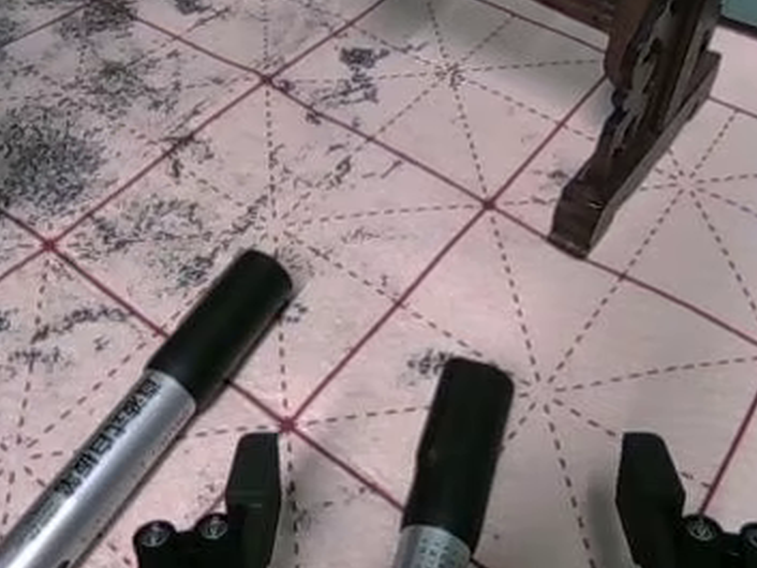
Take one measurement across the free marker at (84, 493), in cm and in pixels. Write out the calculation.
Real size ~ 1.6 cm
Edge pixels: (61, 474), (114, 518)
Size in pixels = sqrt((114 - 61)**2 + (518 - 474)**2) = 69 px
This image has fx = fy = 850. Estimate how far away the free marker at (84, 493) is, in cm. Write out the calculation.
Depth = focal length * real size / size in pixels = 850 * 1.6 / 69 = 19.7 cm
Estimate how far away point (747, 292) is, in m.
0.26
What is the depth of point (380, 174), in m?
0.29
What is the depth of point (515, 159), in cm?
29.5
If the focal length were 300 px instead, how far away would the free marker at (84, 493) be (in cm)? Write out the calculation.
Depth = focal length * real size / size in pixels = 300 * 1.6 / 69 = 7.0 cm
